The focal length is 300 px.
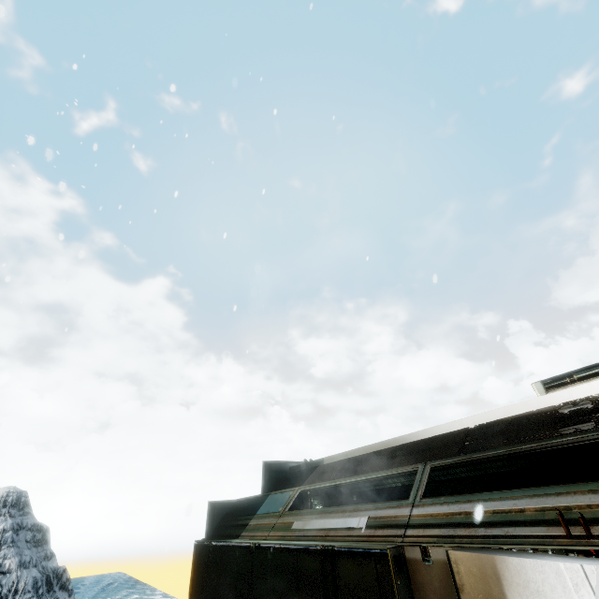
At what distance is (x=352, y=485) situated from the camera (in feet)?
35.9

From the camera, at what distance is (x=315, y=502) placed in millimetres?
10250

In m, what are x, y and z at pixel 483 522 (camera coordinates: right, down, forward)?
(2.00, 2.42, 3.25)

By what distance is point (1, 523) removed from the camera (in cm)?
966

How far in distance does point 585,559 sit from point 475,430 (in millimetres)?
4126

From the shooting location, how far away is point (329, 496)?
439 inches

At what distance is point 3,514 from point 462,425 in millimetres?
14441

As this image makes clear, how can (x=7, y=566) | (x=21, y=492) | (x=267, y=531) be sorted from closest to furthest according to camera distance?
(x=267, y=531) < (x=7, y=566) < (x=21, y=492)

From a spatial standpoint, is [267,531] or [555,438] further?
[267,531]

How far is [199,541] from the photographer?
26.4ft

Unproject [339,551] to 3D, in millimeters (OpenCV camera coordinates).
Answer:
(556, 3523, 4184)

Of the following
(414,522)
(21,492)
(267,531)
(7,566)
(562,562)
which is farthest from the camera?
(21,492)

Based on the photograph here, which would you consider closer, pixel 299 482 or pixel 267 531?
pixel 267 531

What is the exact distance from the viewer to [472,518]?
338 centimetres

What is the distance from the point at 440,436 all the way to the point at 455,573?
3807 millimetres

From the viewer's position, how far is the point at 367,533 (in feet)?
14.1

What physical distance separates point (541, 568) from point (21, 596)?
12936 millimetres

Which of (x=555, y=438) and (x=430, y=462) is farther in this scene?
(x=430, y=462)

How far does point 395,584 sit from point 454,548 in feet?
3.33

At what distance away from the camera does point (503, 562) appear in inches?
93.7

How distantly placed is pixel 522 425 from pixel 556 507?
245 cm

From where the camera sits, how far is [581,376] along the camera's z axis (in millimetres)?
6945

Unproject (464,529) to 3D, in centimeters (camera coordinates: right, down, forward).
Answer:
(184, 256, 334)
